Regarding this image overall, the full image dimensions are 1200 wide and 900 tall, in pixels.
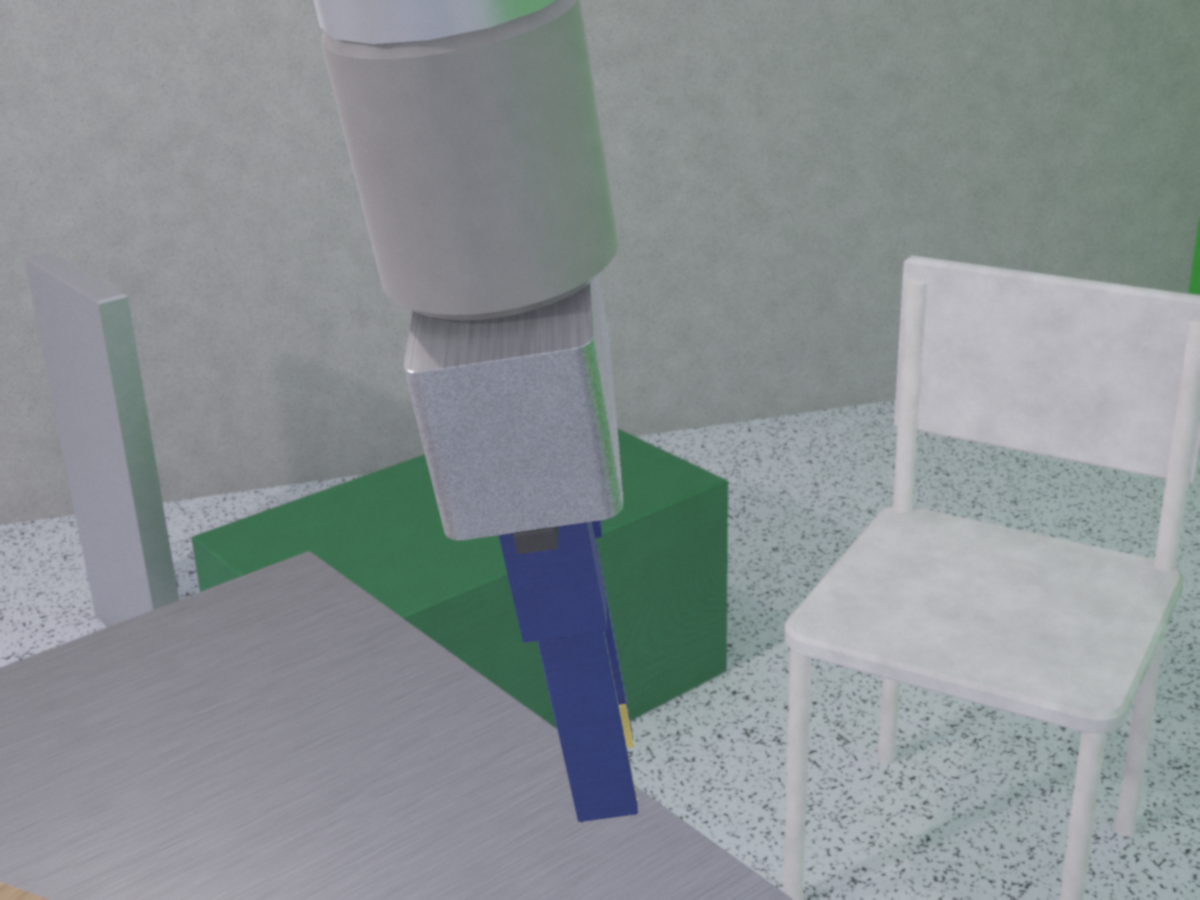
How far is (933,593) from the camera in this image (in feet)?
6.79

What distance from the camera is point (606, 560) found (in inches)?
95.72

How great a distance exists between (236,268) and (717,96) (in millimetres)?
1105

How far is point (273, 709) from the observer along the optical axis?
40.32 inches

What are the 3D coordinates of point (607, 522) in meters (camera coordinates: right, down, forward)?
(0.012, 0.116, 2.432)

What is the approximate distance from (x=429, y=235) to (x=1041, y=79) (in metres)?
3.46

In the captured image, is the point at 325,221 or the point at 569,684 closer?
the point at 569,684

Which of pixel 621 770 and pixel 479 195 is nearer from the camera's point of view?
pixel 479 195

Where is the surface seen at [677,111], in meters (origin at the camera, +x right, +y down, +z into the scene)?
(0.169, -0.740, 3.337)

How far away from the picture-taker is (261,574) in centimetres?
119.0

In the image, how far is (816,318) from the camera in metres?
3.64

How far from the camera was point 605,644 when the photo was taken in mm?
408

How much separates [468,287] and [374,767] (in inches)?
26.61

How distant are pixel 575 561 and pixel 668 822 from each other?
564 mm

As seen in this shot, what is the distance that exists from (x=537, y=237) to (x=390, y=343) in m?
3.08

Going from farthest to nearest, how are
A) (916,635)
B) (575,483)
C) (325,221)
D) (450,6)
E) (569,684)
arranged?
(325,221) > (916,635) > (569,684) > (575,483) > (450,6)

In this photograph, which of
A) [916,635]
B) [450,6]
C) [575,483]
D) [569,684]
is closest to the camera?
[450,6]

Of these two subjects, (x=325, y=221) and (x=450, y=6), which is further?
(x=325, y=221)

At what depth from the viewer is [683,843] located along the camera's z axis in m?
0.89

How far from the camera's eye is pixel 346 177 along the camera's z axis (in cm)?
320.6

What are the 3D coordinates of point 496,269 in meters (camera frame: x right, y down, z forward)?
(-0.023, -0.040, 0.339)

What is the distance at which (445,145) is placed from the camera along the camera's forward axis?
0.32 m

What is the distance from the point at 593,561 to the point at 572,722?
63mm
